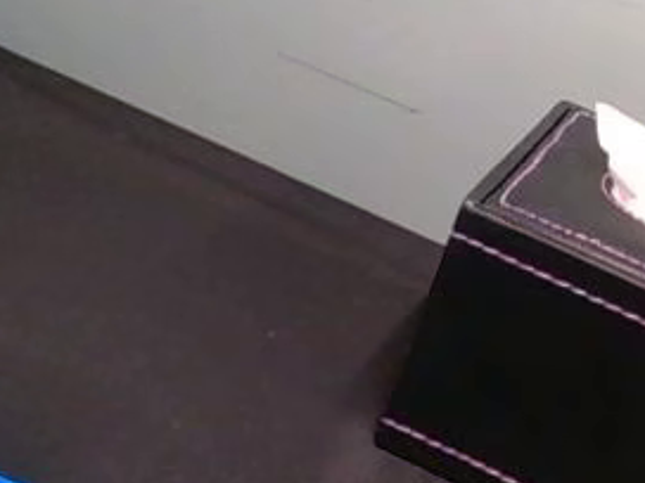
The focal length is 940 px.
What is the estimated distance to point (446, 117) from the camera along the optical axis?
2.271 ft

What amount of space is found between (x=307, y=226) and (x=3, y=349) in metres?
0.152

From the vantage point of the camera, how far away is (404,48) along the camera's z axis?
0.688 m

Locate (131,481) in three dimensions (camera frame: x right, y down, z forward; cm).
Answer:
(-5.5, 7.0, 27.5)

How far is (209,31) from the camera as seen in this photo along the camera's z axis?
75.9cm

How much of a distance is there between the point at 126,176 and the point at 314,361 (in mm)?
134

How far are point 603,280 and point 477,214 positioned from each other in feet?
0.130

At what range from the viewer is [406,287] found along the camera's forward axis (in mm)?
400

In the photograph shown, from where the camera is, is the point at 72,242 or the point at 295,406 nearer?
the point at 295,406

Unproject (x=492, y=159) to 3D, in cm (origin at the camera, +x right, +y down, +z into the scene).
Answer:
(12.6, -6.1, 68.9)

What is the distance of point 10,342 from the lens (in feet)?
1.031

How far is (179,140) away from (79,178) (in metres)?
0.064

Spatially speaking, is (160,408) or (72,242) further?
(72,242)

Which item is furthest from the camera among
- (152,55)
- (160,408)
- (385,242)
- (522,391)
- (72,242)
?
(152,55)

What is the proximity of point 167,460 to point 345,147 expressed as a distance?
48.2 centimetres

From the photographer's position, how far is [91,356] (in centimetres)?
31.8

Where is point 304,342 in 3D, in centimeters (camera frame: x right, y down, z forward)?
(-0.6, 3.8, 35.0)

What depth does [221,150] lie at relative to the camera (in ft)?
1.525

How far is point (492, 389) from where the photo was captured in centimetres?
28.1

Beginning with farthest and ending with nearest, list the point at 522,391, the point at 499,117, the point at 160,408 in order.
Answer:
the point at 499,117, the point at 160,408, the point at 522,391

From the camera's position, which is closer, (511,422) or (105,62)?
(511,422)

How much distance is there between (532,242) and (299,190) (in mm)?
207

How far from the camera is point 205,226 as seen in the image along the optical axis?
403 millimetres
